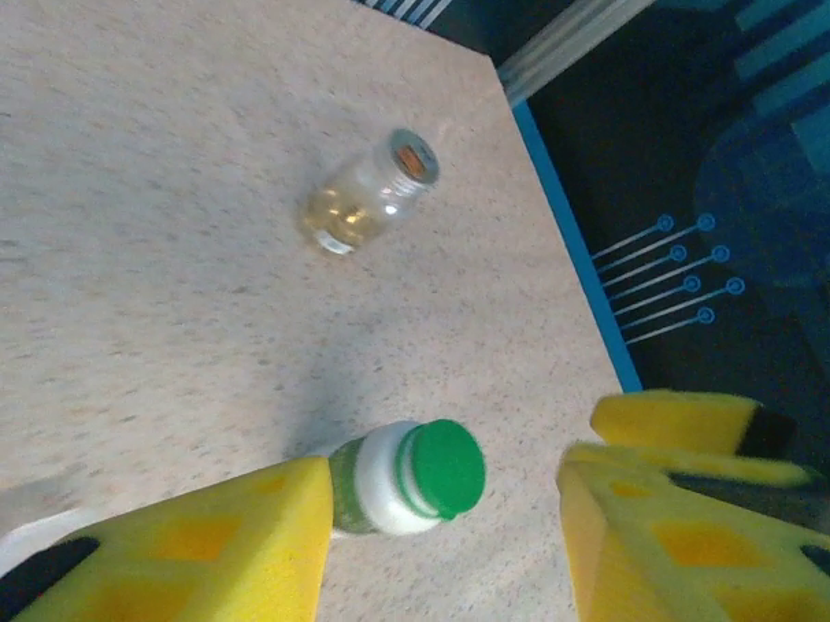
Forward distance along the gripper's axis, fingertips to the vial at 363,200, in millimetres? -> 238
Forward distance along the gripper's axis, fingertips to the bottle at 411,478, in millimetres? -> 90
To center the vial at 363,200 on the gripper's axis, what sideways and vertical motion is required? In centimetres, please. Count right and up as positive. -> -5.0, -2.3
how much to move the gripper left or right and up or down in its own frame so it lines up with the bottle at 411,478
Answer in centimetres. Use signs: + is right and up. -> -1.4, -9.2
